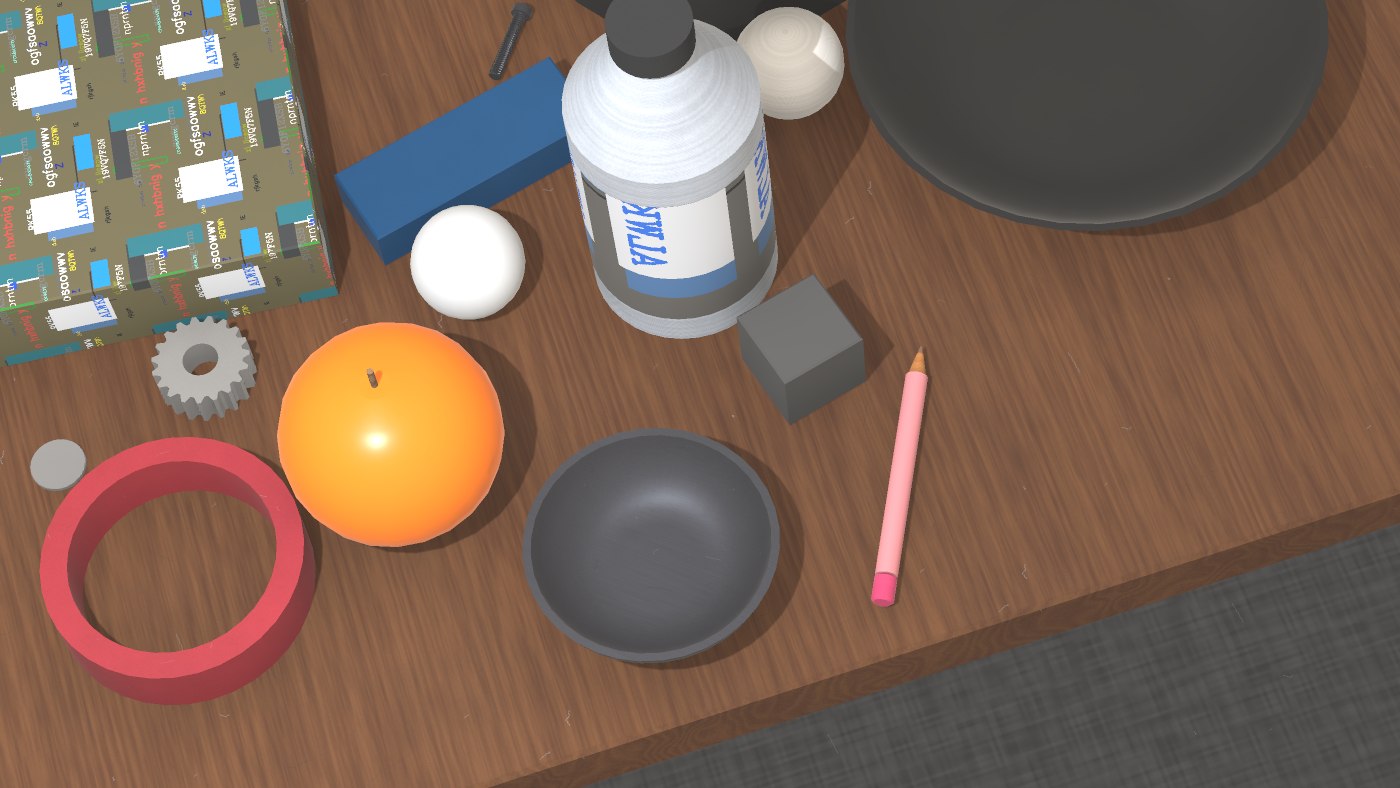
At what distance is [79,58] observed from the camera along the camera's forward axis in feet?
4.28

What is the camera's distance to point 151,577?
4.073 feet

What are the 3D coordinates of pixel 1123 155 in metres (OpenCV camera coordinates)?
(0.161, -0.090, 1.290)

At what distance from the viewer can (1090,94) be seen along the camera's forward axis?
1304 millimetres

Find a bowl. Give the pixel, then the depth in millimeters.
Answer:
(651,545), 1228 millimeters

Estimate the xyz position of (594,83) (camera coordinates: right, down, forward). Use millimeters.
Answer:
(-36, -107, 1174)

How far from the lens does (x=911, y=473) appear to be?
1.23 m

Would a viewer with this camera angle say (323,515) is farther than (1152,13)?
No

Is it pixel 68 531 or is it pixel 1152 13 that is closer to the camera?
pixel 68 531

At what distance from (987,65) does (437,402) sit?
272 millimetres

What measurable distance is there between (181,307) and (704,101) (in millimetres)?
235

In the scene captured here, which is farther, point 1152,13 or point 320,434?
point 1152,13

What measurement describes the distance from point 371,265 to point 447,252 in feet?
0.19

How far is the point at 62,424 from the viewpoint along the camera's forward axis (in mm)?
1275

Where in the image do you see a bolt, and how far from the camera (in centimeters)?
(510, 38), 133.4 centimeters

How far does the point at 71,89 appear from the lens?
1297 mm

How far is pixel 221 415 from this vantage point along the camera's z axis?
1.27m

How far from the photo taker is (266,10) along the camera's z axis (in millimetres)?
1308

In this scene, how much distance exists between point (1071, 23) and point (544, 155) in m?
0.21
